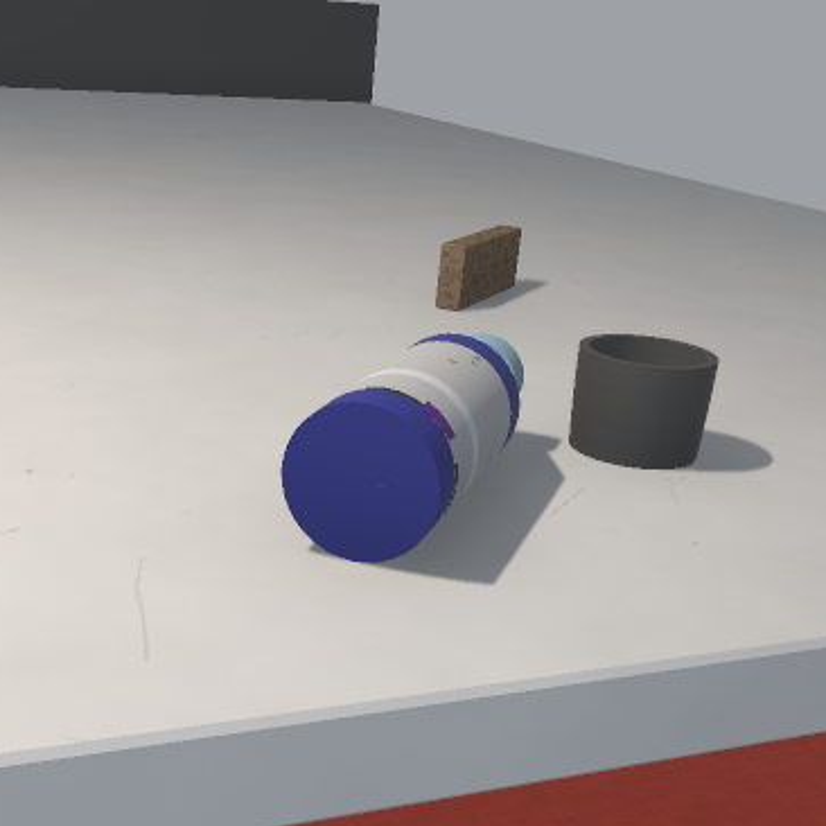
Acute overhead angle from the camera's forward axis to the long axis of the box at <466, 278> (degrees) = 22°
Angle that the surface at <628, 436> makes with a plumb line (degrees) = 3°
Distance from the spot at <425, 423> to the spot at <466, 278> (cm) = 34.5 cm
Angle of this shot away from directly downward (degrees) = 74°
